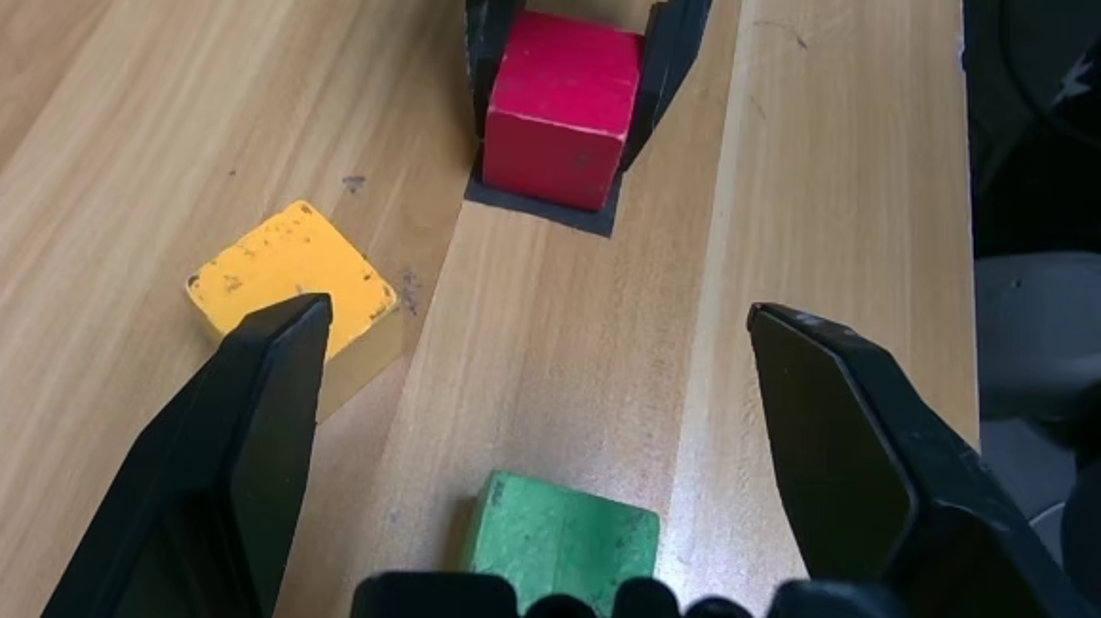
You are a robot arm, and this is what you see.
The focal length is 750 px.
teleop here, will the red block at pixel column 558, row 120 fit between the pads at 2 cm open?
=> No
